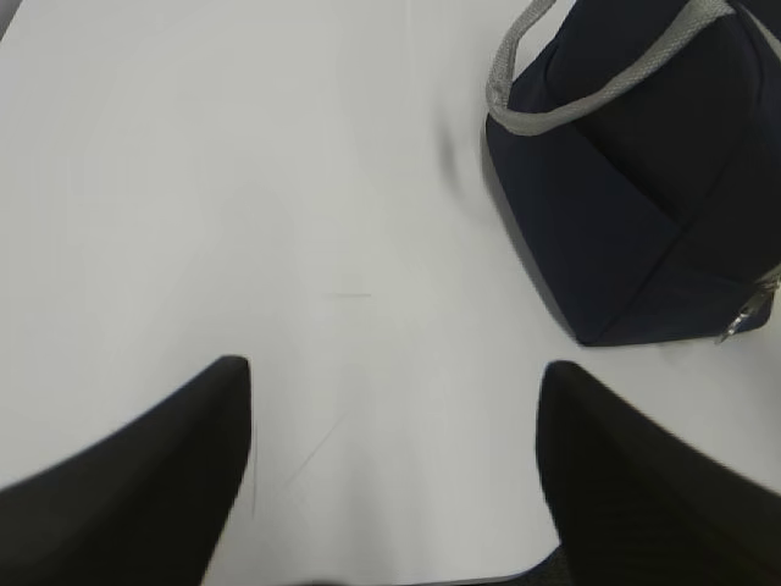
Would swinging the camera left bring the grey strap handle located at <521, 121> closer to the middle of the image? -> no
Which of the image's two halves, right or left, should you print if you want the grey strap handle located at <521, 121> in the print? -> right
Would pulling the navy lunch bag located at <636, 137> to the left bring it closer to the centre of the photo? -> yes
